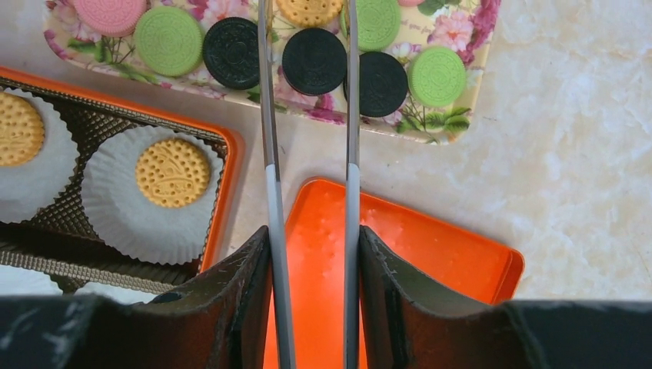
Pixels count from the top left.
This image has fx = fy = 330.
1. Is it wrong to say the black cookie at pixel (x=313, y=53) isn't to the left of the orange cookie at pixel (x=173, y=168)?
no
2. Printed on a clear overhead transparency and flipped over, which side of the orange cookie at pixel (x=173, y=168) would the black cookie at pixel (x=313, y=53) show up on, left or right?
left
